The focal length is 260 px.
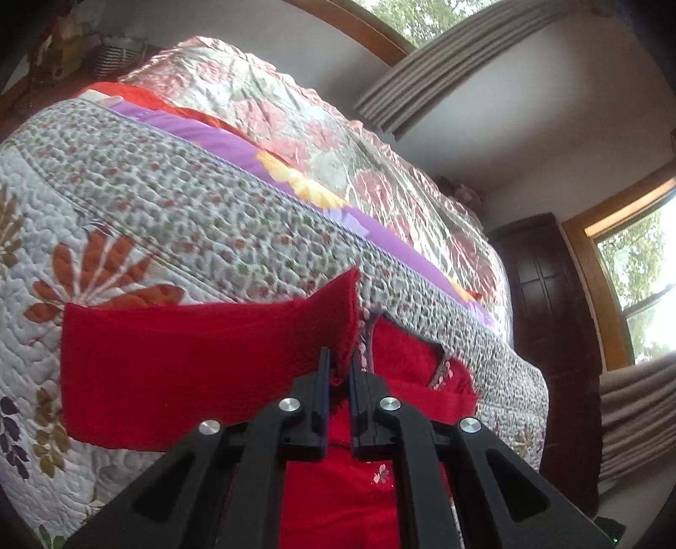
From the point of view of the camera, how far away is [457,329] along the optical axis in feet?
1.431

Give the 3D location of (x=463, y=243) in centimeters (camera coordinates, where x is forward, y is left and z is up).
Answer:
(115.5, -60.9, 15.8)

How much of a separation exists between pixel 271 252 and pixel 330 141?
78.0cm

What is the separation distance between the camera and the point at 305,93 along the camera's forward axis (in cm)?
92.8

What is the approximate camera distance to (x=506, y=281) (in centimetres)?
119.5

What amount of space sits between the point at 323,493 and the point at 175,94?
981 millimetres

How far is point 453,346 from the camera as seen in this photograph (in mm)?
421

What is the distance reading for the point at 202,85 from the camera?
597 millimetres

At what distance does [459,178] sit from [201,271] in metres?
2.019

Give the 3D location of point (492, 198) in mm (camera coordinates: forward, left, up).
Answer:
(1758, -1237, 624)

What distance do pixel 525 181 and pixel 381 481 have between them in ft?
7.147

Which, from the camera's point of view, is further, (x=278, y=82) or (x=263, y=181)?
(x=278, y=82)

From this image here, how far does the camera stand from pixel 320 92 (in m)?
1.364

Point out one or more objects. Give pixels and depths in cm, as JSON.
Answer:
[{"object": "purple sheet", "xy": [237, 138], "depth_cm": 34.8}, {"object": "shiny floral cover", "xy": [295, 109], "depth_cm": 85.3}, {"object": "dark wooden cabinet", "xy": [545, 304], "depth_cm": 107.4}]

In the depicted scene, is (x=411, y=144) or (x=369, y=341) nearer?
(x=369, y=341)

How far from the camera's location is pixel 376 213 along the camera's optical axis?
90.5cm

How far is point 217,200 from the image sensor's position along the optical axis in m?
0.272

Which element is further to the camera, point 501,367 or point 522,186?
point 522,186
